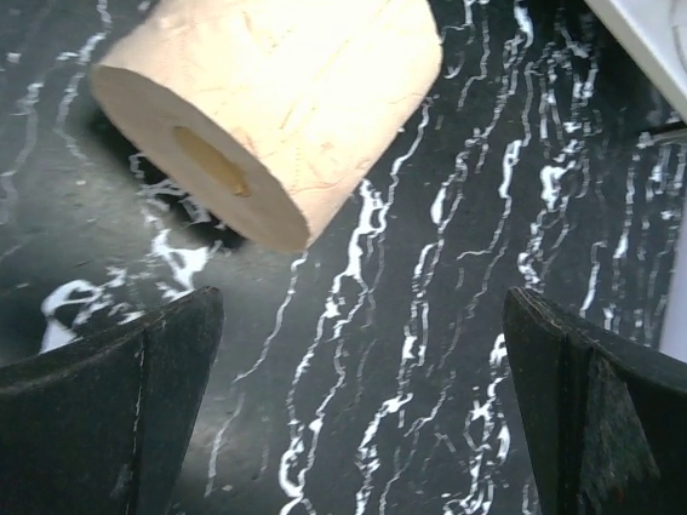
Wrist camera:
Taken left-right from the claw, the tan paper towel roll at 270,79 is located 3.0 centimetres left.
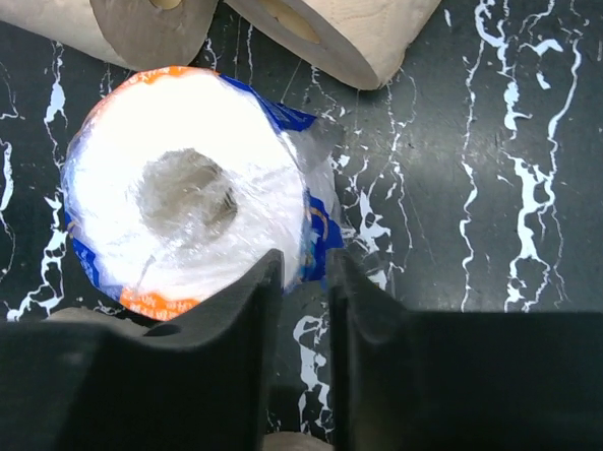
Taken left-right from the claw, the tan paper towel roll at 94,8 is located 8.9 centimetres left.
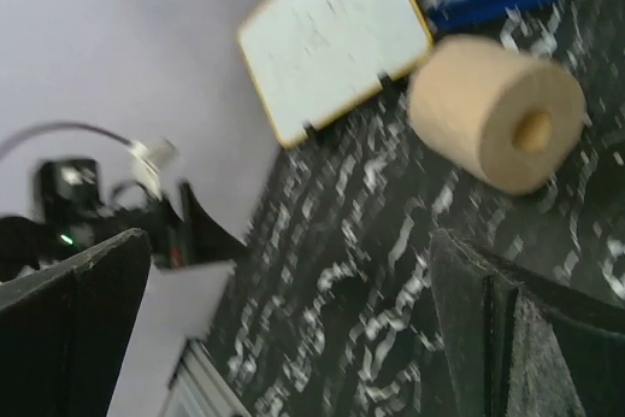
Taken left-right from the claw, the tan paper towel roll is located 15.5 centimetres right.
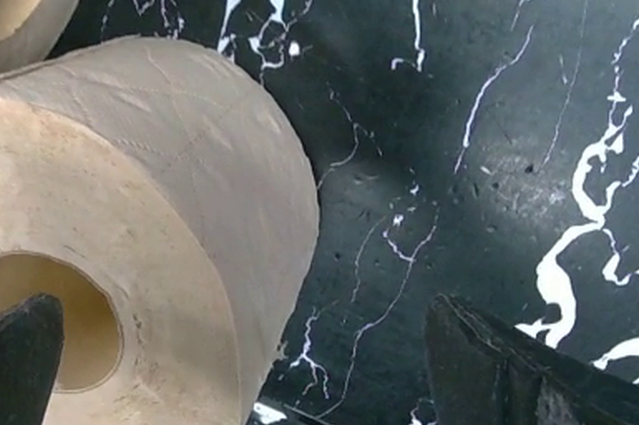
Taken left-right from the claw, the tan paper towel roll at 128,180 is located 2.3 centimetres left.
